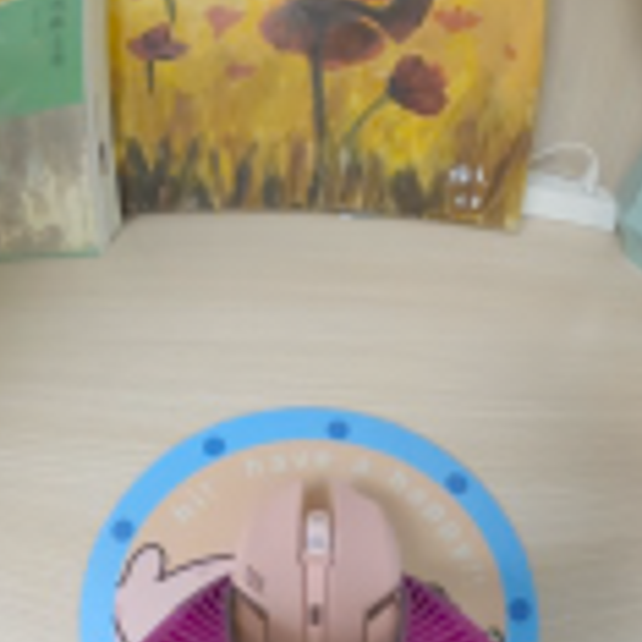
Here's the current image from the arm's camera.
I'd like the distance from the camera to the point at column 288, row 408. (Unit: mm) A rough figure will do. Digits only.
259

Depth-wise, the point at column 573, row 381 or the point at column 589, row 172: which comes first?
point at column 573, row 381

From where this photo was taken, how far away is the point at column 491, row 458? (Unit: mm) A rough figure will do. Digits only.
241

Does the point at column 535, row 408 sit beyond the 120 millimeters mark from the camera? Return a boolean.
True

